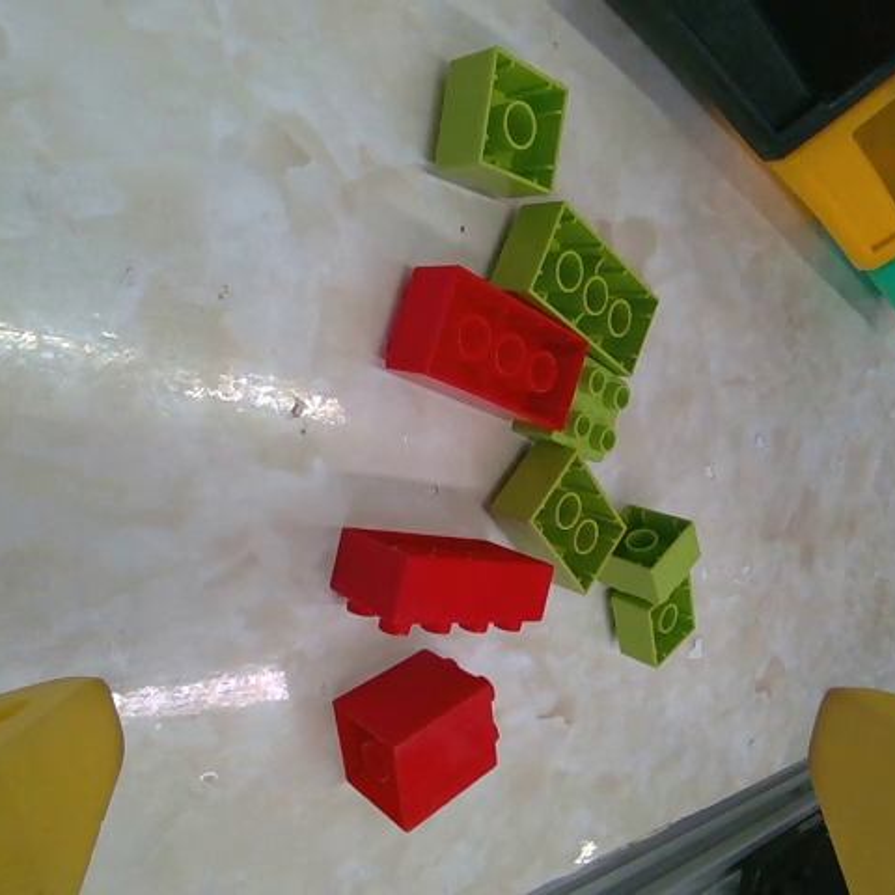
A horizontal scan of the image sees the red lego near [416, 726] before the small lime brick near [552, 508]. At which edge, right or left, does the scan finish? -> Right.
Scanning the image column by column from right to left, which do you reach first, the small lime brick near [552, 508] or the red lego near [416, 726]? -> The small lime brick.
